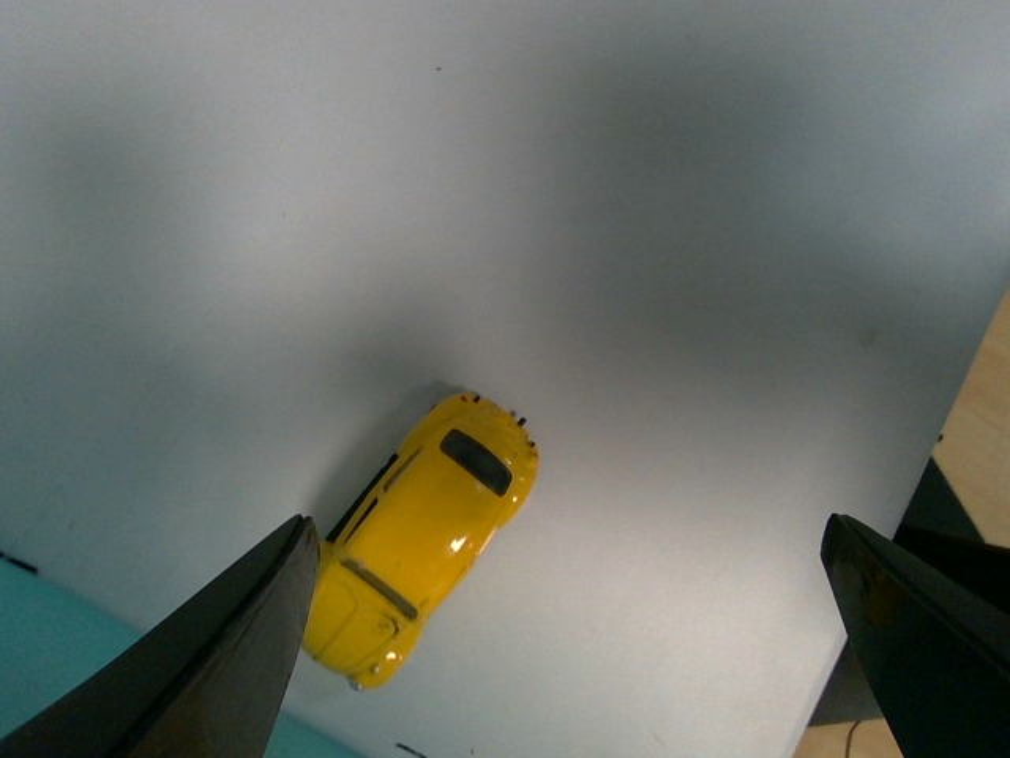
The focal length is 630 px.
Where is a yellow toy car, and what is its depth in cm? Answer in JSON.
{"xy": [418, 539], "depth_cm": 18.6}
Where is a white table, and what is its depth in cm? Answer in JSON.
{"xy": [632, 237], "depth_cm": 23.5}
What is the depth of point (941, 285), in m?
0.245
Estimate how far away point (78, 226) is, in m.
0.219
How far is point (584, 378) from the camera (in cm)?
23.0
